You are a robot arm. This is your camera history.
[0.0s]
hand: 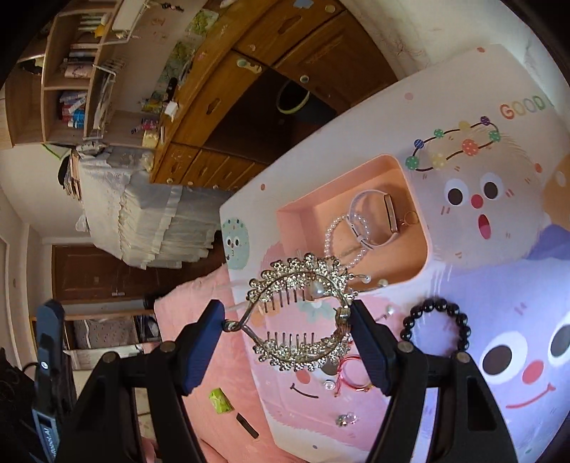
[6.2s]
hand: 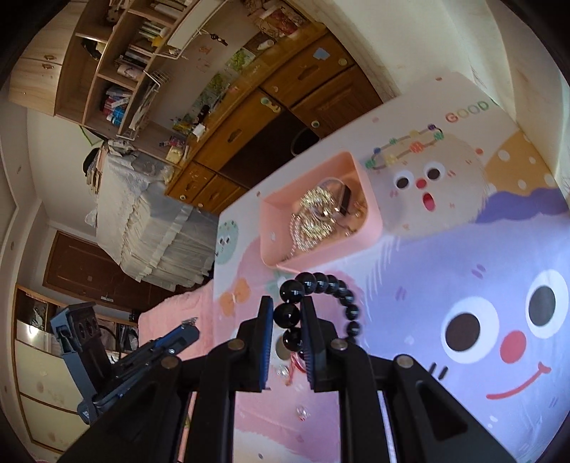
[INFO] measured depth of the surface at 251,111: 73.4 centimetres
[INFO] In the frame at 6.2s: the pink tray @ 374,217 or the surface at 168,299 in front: the pink tray @ 374,217
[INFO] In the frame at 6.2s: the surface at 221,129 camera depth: 80.3 centimetres
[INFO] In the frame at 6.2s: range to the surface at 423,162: 22.7 centimetres
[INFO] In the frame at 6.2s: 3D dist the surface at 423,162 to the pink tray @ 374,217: 10.9 centimetres
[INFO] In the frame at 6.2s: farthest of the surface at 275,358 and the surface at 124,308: the surface at 124,308
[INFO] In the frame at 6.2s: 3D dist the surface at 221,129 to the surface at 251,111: 15.6 centimetres
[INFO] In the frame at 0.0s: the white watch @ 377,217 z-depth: 24.3 centimetres
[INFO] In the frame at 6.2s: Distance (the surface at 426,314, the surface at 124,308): 357.7 centimetres
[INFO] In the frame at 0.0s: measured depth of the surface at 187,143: 81.4 centimetres
